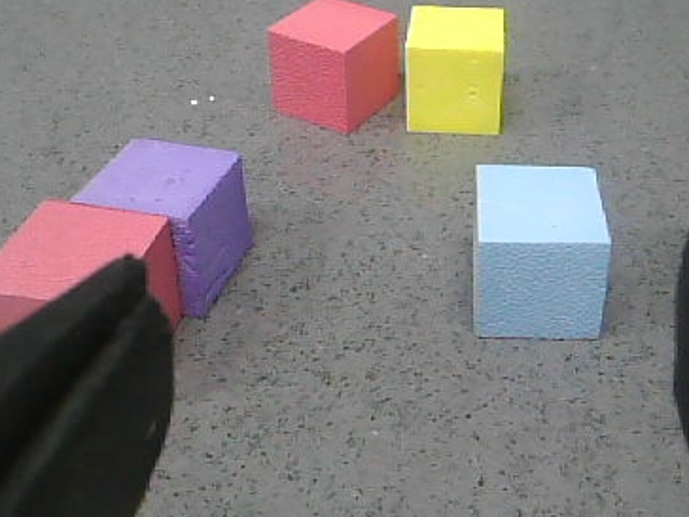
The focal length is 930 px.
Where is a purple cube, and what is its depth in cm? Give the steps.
Location: (192, 184)
Endpoints: (125, 147), (239, 261)
Apparent span = sqrt((239 - 125)^2 + (261 - 147)^2) = 161 px
Actual span: about 8.0 cm
Distance = focal length * actual span / apparent span = 930 * 8.0 / 161 = 46.2 cm
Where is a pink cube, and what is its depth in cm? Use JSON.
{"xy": [335, 50], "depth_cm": 56.0}
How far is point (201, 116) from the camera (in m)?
0.61
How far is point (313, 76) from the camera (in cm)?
58.0
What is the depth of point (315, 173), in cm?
55.4
